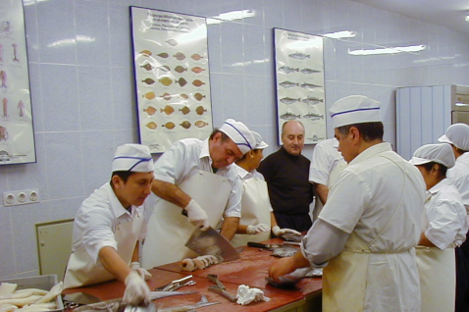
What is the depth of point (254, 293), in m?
2.463
